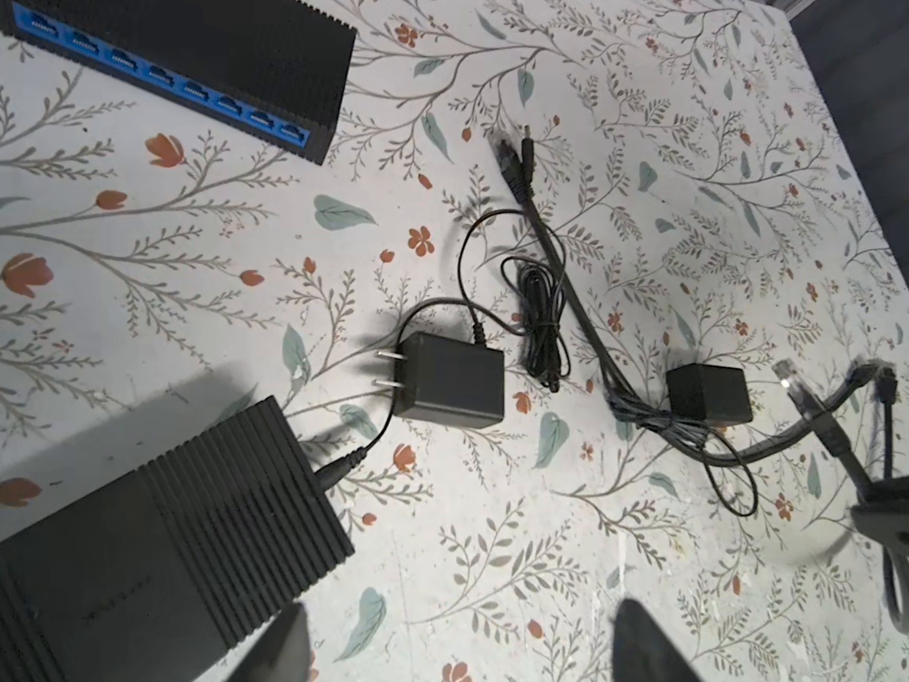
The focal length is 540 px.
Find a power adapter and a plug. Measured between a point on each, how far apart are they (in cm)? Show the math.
Power adapter: pixel (707, 389), depth ≈ 34.1 cm
Plug: pixel (446, 372), depth ≈ 25.1 cm
Difference across the image ≈ 16.4 cm
Depth difference = 34.1 - 25.1 = 9.0 cm
Straight-line distance = √(difference across the image² + depth difference²) = √(16.4² + 9.0²) = 18.7 cm
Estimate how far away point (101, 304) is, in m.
0.213
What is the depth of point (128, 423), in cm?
20.7
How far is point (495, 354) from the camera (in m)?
0.269
